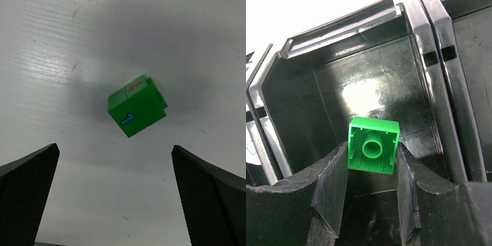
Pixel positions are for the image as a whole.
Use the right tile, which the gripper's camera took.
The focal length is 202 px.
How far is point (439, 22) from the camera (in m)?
0.105
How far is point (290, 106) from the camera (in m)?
0.153
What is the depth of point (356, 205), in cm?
20.6
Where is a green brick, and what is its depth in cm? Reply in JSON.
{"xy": [373, 145], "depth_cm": 14.9}
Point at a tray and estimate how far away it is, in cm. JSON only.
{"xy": [426, 56], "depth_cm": 10.7}
